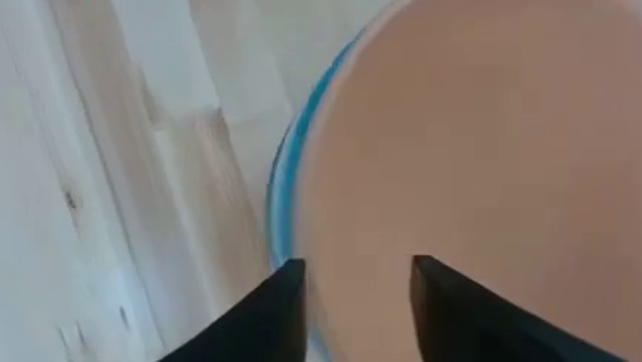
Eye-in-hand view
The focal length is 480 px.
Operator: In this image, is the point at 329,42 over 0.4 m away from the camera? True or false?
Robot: false
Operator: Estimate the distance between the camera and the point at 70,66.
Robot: ~0.288 m
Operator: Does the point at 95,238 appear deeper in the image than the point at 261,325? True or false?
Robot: true
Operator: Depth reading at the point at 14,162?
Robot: ~0.280 m
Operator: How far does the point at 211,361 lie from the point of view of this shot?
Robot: ~0.060 m
